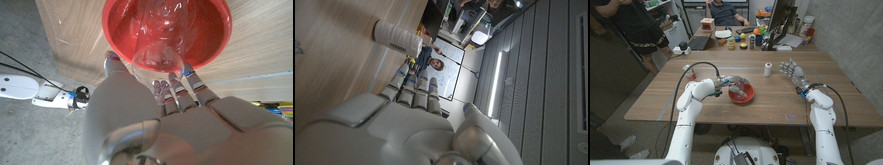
| measured depth of the bowl near (215, 45) | 13.4 cm |
| depth of the surface at (54, 54) | 38.3 cm |
| more distant of the surface at (73, 82) / the surface at (260, 48) | the surface at (73, 82) |
| Euclidean the bowl near (215, 45)–the surface at (96, 65) | 39.2 cm |
| farther item, the surface at (96, 65) vs the surface at (266, 47) | the surface at (96, 65) |
| the surface at (50, 26) or the surface at (82, 45) in front | the surface at (50, 26) |
